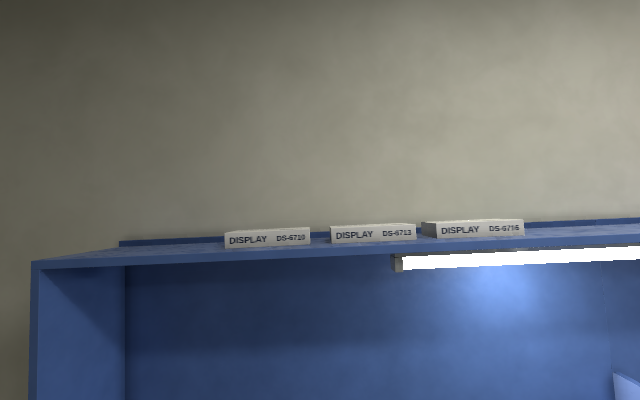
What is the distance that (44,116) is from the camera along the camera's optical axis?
770 millimetres

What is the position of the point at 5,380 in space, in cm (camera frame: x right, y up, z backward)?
(-90.2, -51.7, -72.5)

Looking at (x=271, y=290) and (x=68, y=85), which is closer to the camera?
(x=271, y=290)

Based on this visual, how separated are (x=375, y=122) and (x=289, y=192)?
334 millimetres

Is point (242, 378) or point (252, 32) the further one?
point (252, 32)

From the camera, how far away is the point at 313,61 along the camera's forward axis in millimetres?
775

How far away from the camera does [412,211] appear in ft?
2.45

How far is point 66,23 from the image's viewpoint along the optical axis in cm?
78.7

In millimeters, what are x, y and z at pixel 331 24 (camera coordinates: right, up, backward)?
(36, 543, -782)

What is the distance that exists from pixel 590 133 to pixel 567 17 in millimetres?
367

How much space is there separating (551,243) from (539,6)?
771 millimetres

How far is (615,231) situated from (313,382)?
31.89 inches

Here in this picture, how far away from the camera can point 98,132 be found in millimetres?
766

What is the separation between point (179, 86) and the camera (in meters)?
0.77

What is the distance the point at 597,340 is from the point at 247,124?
1.17m

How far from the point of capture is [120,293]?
0.70m

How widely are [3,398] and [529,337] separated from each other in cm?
149.9

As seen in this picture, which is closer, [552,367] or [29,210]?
[552,367]

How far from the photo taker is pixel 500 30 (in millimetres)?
778

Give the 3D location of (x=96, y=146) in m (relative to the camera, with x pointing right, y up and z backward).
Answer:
(-0.675, 0.162, -0.763)

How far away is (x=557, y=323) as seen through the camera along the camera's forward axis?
0.71m
